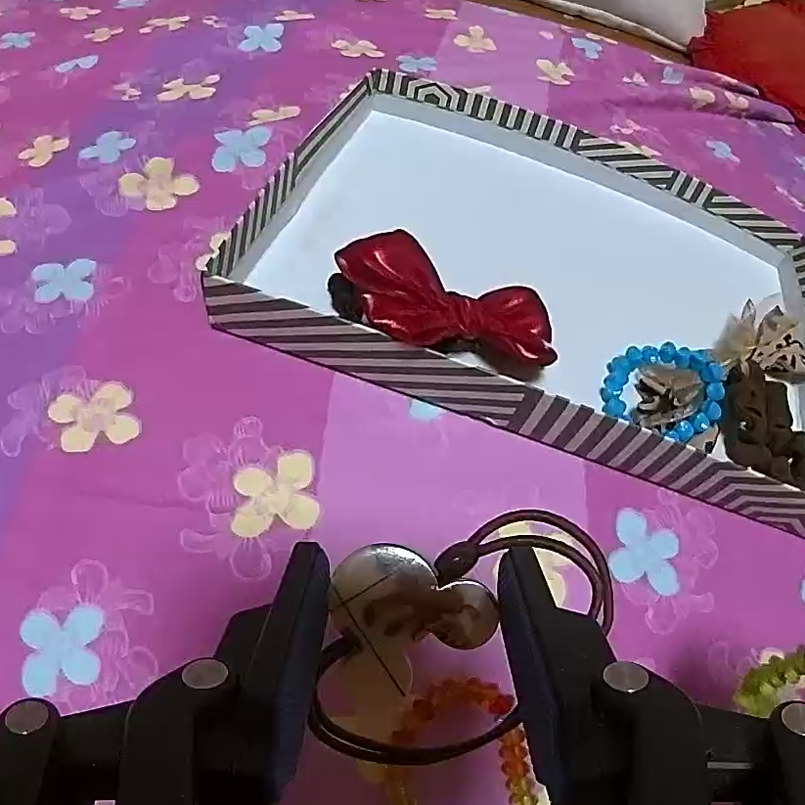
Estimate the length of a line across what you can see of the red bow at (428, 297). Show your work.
True span ≈ 11.1 cm
Edges: (334, 257), (556, 352)
Span in pixels = sqrt((556 - 334)^2 + (352 - 257)^2) = 241 px
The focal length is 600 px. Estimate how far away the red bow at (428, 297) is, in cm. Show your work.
Distance from the camera = focal length * true span / span in pixels = 600 * 11.1 / 241 = 27.6 cm
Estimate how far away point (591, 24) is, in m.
0.71
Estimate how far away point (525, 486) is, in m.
0.26
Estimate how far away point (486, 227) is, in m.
0.34
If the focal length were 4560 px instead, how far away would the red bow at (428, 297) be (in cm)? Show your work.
Distance from the camera = focal length * true span / span in pixels = 4560 * 11.1 / 241 = 210.0 cm
